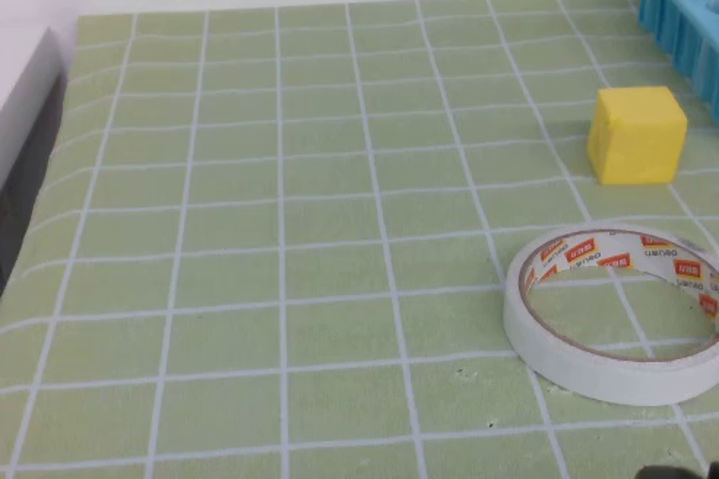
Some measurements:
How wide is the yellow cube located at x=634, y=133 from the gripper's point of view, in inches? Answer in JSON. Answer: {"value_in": 1.9}
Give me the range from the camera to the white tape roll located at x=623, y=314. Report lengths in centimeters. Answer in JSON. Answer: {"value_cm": 38.1}
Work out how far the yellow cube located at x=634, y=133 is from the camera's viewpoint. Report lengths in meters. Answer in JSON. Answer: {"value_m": 0.440}
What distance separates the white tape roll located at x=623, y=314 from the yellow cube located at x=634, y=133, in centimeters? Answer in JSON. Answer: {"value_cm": 10.9}
